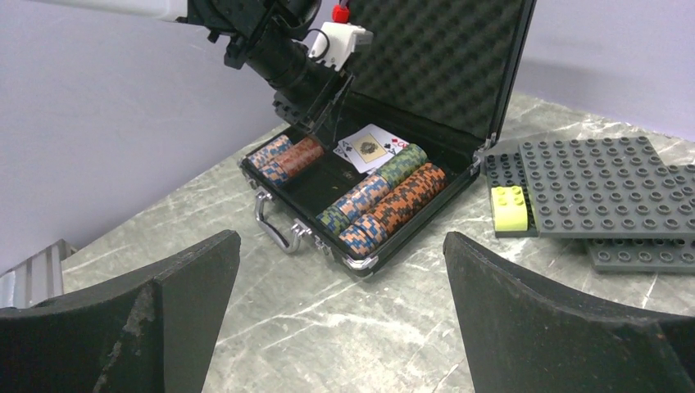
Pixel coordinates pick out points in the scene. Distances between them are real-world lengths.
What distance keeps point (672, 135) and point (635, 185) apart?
0.163 meters

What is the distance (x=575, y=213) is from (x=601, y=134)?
0.650ft

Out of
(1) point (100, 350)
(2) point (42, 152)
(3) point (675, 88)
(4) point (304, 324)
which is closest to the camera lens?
(1) point (100, 350)

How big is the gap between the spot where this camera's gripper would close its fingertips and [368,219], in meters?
0.239

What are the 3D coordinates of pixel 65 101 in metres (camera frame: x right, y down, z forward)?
(-0.409, -0.132, 0.498)

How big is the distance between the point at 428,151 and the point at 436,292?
0.634 ft

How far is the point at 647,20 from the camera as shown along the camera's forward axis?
0.396 m

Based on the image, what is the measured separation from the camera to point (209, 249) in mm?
120

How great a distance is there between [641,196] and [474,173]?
0.161m

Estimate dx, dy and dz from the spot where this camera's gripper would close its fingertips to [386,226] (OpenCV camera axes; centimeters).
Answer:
(4.1, 1.5, 23.7)

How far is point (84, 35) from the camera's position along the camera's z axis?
477 mm

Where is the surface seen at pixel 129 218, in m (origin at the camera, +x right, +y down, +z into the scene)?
(-0.395, 0.041, 0.622)

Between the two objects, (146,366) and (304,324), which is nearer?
(146,366)

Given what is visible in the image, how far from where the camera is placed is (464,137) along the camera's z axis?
1.495 ft

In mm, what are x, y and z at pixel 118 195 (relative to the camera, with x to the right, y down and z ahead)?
(-397, 1, 595)

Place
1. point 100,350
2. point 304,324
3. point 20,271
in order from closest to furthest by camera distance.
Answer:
point 100,350
point 304,324
point 20,271

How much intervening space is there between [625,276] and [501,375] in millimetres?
318

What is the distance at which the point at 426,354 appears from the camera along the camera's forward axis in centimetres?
32.1

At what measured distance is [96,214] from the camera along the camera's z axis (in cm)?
58.9

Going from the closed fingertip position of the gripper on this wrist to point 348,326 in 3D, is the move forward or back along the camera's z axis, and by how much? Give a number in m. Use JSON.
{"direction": "forward", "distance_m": 0.209}

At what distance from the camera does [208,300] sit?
4.67 inches

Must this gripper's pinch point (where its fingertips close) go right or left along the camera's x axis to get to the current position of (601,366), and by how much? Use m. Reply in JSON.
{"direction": "right", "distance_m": 0.045}

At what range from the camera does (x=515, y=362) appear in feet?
0.275

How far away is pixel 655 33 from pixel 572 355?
0.498 meters

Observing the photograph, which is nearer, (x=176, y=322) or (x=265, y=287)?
(x=176, y=322)

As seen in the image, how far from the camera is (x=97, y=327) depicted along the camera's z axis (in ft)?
0.225

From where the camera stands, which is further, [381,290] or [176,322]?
[381,290]
